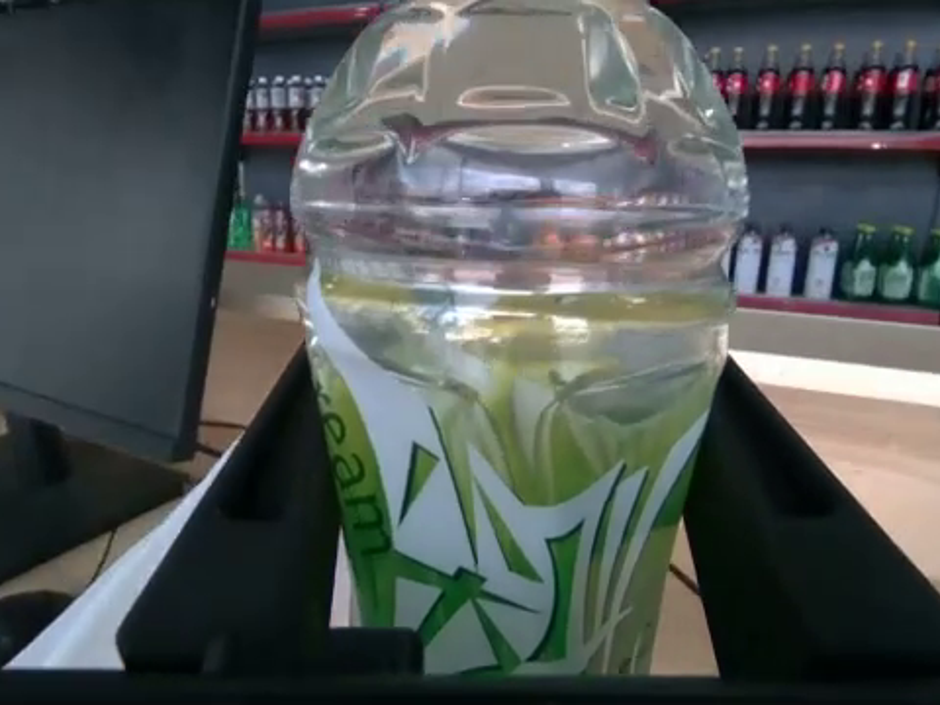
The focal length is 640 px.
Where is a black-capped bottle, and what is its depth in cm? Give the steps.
Position in the image: (799, 91)
Edges: (799, 49), (799, 128)
Size in the image = 128 - 49 = 79 px
Actual size ≈ 21.1 cm
Distance = focal length · actual size / size in the image = 640 · 21.1 / 79 = 170.9 cm
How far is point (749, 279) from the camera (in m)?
1.725
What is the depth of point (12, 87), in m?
0.372
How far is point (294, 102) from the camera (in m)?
1.924
